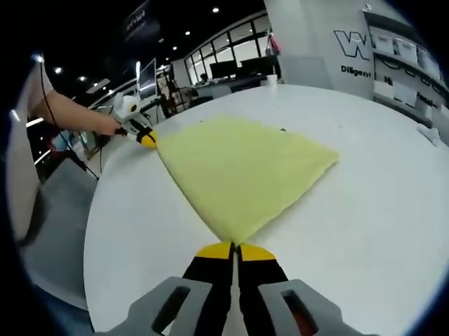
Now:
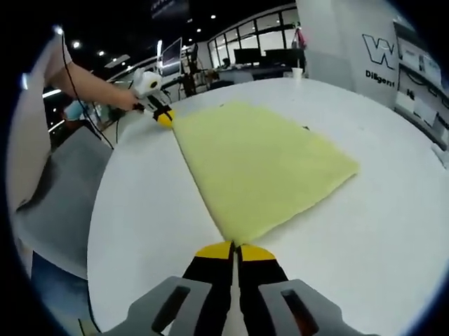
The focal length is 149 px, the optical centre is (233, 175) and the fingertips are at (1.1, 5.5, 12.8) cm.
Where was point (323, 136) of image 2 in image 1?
[300, 134]
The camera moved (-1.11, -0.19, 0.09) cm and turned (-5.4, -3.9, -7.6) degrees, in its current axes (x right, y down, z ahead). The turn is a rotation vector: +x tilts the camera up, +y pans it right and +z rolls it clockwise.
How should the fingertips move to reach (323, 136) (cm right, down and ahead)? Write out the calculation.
Same point in image 1: (300, 134)
Lens distortion: too large to triangulate
Estimated depth ≈ 23.3 cm
Right of the camera ≈ 16.7 cm
Down from the camera ≈ -7.4 cm
From the fingertips = (right, down, depth) - fingertips = (16.7, -7.4, 23.3) - (1.1, 5.5, 12.8) = (15.6, -12.9, 10.5) cm
Would the fingertips close on that exact spot? no
